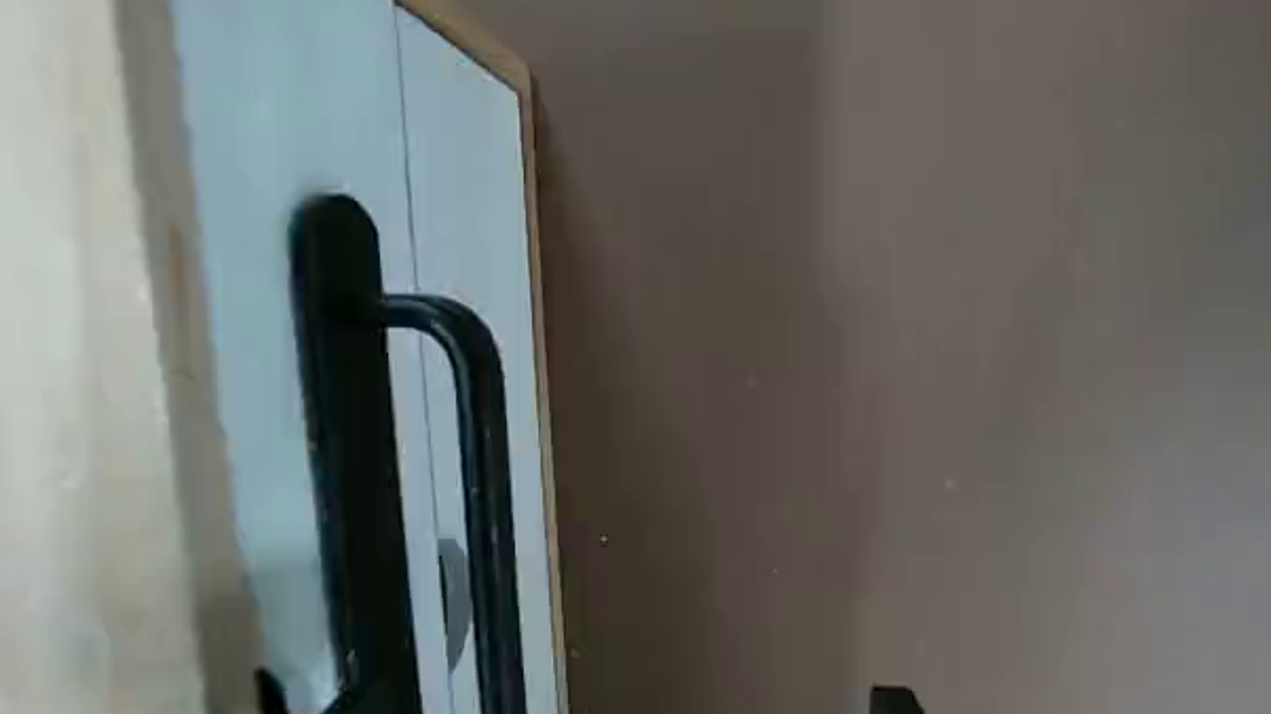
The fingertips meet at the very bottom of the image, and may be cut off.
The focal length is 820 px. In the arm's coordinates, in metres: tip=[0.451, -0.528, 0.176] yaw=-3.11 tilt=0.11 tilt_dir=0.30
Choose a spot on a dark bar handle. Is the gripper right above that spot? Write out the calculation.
Dark bar handle: at (349, 527)
Spot straight below the gripper: (710, 491)
Gap right in the picture ≈ -0.057 m
Gap up in the picture ≈ 0.032 m, ignoring height (the point only appears below the landing spot because of the viewpoint)
Picture right, in the arm's axes = (cos(yaw), sin(yaw)) = (cos(-3.11), sin(-3.11)) = (-1.000, -0.032)
Picture up, in the arm's axes = (-sin(yaw), cos(yaw)) = (0.032, -1.000)
Move = gap right × picture right + gap up × picture up = -0.057 × (-1.000, -0.032) + 0.032 × (0.032, -1.000) = (0.058, -0.030) m
New position = tip + move = (0.451, -0.528) + (0.058, -0.030) = (0.509, -0.558) m
Distance to move = √(0.058² + (-0.030)²) = 0.065 m
Lined up (within 0.02 m)? 0.065 ≥ 0.02, so no
